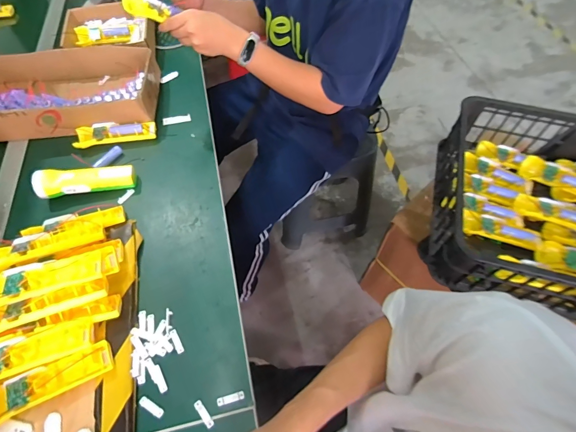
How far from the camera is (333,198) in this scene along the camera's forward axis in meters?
1.518

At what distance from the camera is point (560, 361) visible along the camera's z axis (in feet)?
0.670

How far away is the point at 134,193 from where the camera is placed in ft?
2.037

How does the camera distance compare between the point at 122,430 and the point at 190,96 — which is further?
the point at 190,96

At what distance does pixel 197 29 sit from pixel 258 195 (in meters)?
0.397

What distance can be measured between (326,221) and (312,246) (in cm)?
12.7

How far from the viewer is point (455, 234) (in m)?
0.529

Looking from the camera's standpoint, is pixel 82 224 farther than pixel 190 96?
No

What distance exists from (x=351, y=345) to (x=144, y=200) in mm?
460

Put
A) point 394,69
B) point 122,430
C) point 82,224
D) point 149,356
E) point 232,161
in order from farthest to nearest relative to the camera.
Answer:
point 394,69
point 232,161
point 82,224
point 149,356
point 122,430

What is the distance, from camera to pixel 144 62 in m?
0.720

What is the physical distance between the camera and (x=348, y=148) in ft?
2.865

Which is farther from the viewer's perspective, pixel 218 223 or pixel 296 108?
pixel 296 108

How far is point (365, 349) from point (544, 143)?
67.9 centimetres

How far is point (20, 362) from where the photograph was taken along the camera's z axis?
1.344ft

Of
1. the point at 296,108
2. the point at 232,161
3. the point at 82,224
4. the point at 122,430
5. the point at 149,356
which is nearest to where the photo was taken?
the point at 122,430

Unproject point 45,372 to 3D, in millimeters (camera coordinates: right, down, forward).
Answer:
(-331, 215, 428)

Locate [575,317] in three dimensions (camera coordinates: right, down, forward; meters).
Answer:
(0.546, 0.193, 0.592)

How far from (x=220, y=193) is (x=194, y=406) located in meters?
0.359

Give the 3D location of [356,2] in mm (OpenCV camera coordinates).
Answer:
(121, -376, 561)

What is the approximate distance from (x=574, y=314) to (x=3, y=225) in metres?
1.073

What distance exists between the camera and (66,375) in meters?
0.433

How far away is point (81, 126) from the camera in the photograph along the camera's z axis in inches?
26.73
